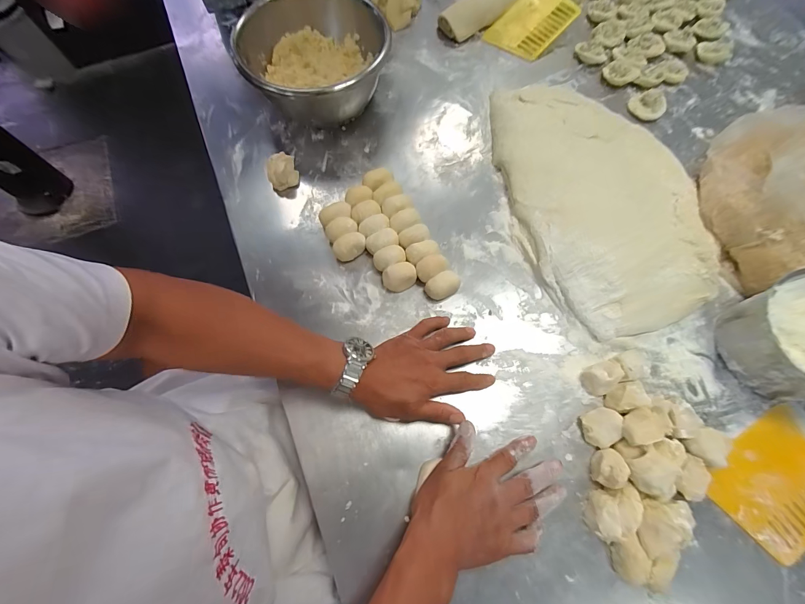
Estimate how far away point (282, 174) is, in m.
0.543
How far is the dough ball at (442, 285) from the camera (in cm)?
50.0
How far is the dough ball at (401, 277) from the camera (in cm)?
50.3
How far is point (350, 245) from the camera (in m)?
0.506
